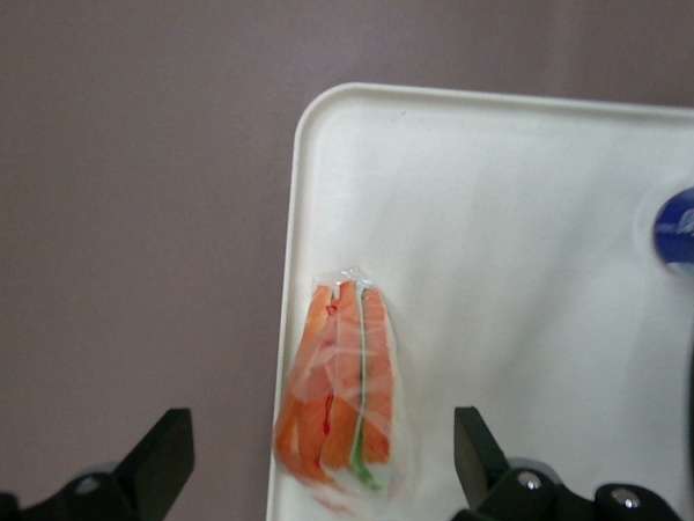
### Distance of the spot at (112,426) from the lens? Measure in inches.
11.6 in

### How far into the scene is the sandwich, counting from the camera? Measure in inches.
8.1 in

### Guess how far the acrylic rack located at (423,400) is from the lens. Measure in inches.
not found

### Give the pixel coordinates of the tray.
(523,271)

